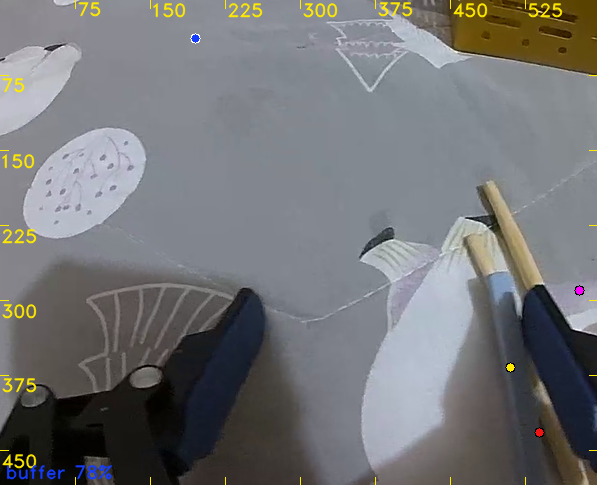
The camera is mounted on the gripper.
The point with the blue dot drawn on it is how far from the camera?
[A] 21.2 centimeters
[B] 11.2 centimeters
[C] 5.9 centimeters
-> A
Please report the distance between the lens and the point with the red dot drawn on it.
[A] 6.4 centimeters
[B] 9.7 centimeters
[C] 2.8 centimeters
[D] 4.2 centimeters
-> B
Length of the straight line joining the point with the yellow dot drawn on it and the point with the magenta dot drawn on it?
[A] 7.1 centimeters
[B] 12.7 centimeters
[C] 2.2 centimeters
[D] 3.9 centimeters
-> D
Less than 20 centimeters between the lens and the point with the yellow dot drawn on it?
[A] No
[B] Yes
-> B
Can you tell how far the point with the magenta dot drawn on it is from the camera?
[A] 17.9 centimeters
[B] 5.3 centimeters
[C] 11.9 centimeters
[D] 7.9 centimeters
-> C
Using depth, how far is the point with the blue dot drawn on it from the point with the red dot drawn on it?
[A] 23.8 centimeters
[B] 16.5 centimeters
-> A
